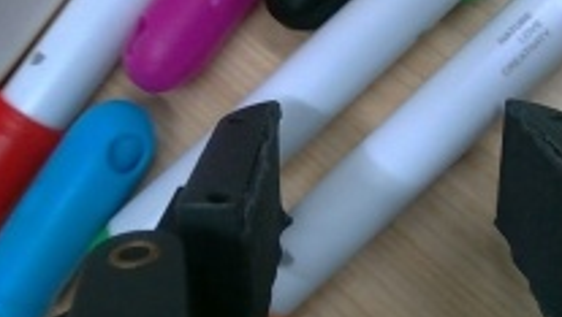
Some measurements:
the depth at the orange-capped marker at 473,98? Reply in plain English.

From the viewpoint of this photo, the orange-capped marker at 473,98 is 4.0 inches away.

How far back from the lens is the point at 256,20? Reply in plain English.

The distance from the camera to the point at 256,20 comes out to 4.9 inches.

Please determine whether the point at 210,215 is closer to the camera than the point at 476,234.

yes

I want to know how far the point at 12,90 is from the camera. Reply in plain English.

Relative to the camera, the point at 12,90 sits at a depth of 4.8 inches.

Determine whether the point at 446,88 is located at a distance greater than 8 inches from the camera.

no

